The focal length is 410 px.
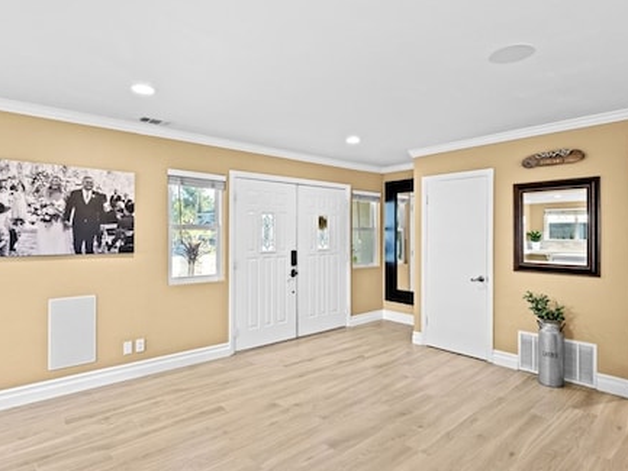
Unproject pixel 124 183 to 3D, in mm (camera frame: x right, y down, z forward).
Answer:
(-1868, -517, 4128)

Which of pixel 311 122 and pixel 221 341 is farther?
pixel 221 341

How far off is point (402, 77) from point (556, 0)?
3.68ft

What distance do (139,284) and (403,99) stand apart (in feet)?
10.3

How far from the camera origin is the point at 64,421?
3.29 metres

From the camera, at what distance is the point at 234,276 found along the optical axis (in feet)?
16.2

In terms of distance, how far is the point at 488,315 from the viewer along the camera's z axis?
4538 millimetres

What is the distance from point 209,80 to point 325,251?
338 cm

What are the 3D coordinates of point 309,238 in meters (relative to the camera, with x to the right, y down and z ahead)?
(-0.04, 0.04, 5.76)

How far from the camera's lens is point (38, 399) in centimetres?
367

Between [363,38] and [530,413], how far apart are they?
3.12 m

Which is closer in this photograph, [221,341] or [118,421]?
[118,421]

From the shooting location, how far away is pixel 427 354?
191 inches

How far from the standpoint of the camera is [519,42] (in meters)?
2.31

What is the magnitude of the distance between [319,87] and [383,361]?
3.07 meters

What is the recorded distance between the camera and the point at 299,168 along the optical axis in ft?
18.5

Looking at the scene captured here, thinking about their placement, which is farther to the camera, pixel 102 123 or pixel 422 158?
pixel 422 158

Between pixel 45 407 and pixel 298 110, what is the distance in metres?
3.34

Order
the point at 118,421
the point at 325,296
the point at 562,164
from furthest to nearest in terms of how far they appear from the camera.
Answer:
1. the point at 325,296
2. the point at 562,164
3. the point at 118,421

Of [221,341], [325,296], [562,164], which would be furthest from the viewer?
[325,296]

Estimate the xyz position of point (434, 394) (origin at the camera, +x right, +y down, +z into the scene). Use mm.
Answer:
(1109, 1456, 3655)

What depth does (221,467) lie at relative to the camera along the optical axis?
260 centimetres

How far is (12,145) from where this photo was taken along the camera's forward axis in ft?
11.8
